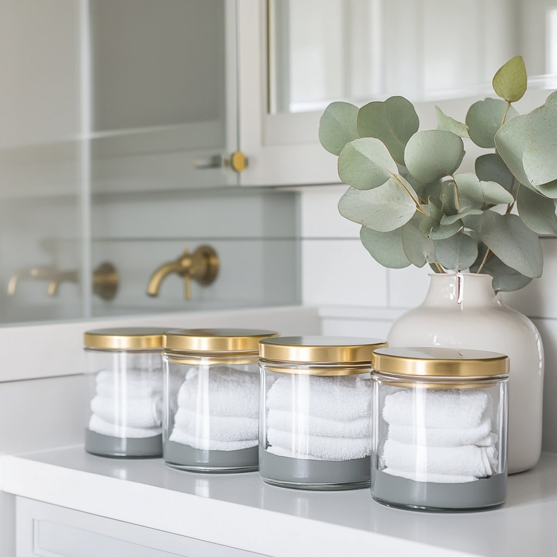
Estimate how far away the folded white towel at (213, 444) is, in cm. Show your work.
Edge pixels: (170, 434), (256, 446)
Real span ≈ 7.7 cm
Span in pixels = √((256 − 170)² + (446 − 434)²) = 87 px
Focal length ≈ 1410 px
Depth = focal length × real span / span in pixels = 1410 × 7.7 / 87 = 124.8 cm
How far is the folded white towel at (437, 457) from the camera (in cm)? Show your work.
Edge pixels: (382, 454), (490, 462)
Real span ≈ 8.6 cm
Span in pixels = √((490 − 382)² + (462 − 454)²) = 108 px
Depth = focal length × real span / span in pixels = 1410 × 8.6 / 108 = 112.3 cm
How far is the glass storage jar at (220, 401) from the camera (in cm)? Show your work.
Edge pixels: (220, 329), (220, 472)
Real span ≈ 12.8 cm
Span in pixels = 472 − 329 = 143 px
Depth = focal length × real span / span in pixels = 1410 × 12.8 / 143 = 126.2 cm
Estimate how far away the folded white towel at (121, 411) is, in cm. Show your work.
Edge pixels: (90, 408), (161, 414)
Real span ≈ 6.7 cm
Span in pixels = √((161 − 90)² + (414 − 408)²) = 71 px
Depth = focal length × real span / span in pixels = 1410 × 6.7 / 71 = 133.1 cm
